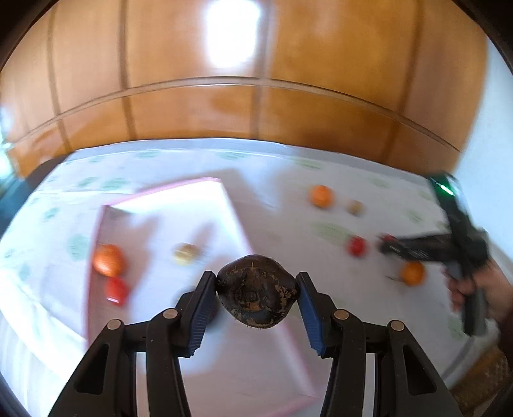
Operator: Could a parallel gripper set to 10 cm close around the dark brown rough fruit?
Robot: yes
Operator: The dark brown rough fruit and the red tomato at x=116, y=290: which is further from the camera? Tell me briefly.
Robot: The red tomato is further away.
